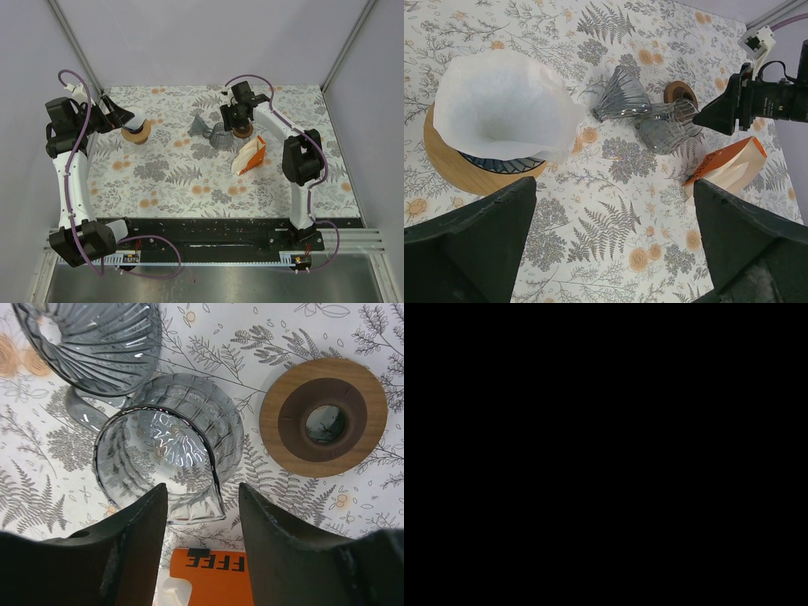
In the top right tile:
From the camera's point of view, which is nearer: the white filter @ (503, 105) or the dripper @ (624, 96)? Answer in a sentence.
Comparing how far the white filter @ (503, 105) and the dripper @ (624, 96) are from the camera, the nearer is the white filter.
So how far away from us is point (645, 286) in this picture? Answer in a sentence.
The depth at point (645, 286) is 50 centimetres.
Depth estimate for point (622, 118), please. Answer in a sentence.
The depth at point (622, 118) is 56 centimetres.
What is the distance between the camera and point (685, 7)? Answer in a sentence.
The distance from the camera to point (685, 7) comes out to 76 centimetres.
